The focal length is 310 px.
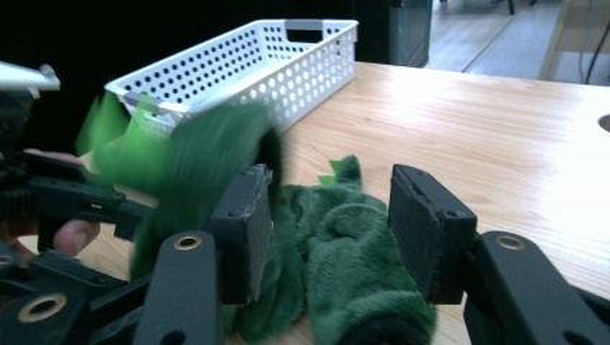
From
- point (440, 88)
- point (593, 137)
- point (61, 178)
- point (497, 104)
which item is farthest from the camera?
point (440, 88)

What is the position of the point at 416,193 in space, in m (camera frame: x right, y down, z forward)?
(0.031, 0.006, 0.087)

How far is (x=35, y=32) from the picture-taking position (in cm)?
46.2

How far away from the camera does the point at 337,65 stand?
445 mm

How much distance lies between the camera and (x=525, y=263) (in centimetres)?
6.1

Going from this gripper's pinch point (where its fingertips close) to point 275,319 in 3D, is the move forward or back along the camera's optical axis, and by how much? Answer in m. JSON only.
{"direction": "forward", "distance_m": 0.082}

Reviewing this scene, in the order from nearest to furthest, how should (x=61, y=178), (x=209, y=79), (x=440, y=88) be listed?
(x=61, y=178) → (x=440, y=88) → (x=209, y=79)

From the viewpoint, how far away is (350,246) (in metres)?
0.190

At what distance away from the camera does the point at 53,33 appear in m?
0.479

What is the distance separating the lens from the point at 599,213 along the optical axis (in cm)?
22.9

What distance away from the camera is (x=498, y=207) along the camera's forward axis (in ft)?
0.815

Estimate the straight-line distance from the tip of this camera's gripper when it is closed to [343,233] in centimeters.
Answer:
9.8

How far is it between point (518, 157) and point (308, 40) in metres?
0.378

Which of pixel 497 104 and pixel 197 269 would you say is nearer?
pixel 197 269

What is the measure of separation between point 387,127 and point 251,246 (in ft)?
1.061

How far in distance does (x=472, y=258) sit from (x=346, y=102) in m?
0.386

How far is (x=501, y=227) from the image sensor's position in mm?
232

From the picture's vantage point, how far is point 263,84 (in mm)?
342

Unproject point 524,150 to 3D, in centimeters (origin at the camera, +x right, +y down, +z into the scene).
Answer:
(21.2, -2.2, 29.8)

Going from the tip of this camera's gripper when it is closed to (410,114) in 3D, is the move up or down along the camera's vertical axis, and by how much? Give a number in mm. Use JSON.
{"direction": "up", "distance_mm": 81}

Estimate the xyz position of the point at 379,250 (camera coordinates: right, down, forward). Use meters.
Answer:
(0.045, 0.046, 0.184)

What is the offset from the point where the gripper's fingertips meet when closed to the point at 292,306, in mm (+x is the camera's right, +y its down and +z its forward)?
(-16, 76, 84)

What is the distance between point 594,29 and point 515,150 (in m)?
1.362

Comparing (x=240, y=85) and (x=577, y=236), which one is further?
(x=240, y=85)

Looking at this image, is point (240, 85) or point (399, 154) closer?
point (399, 154)

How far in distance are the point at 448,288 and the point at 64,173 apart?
0.691ft

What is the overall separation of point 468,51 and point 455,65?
0.922ft
